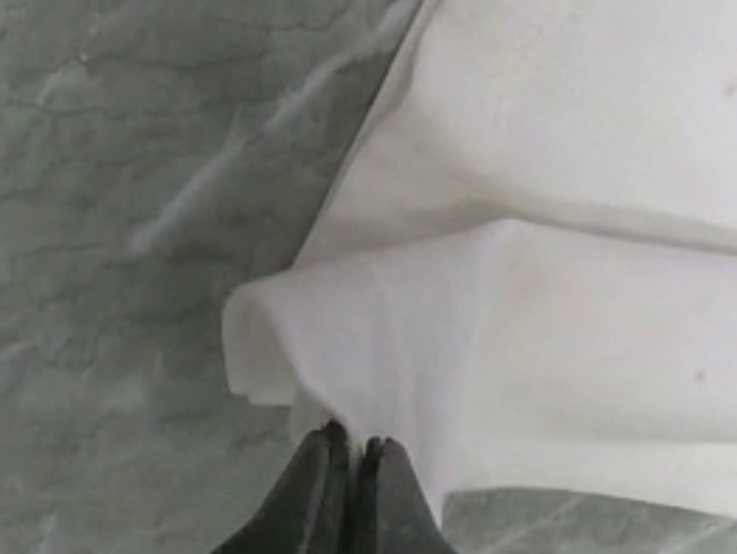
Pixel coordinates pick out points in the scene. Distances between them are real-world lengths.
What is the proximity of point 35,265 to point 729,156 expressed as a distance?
12.7 cm

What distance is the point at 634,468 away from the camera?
231mm

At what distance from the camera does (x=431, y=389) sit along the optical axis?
203 millimetres

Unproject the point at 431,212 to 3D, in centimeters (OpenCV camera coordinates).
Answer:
(1.1, -1.1, 19.2)

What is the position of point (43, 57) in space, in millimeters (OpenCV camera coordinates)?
(-46, -31, 161)

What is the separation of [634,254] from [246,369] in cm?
7.7

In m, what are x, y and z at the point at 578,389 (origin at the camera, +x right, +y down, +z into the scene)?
(0.041, 0.022, 0.214)

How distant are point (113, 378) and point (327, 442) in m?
0.058

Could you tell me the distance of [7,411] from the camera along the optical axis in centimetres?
18.0

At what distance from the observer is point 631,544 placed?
241 mm

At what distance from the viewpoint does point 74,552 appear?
0.195 meters

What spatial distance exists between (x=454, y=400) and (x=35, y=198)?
0.084 metres

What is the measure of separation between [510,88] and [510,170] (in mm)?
15

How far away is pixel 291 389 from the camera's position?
0.195 meters

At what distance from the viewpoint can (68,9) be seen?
15.9 cm

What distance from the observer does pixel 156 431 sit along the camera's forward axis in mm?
191

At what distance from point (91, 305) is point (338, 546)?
0.280ft

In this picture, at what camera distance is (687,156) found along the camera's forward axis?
0.669 feet
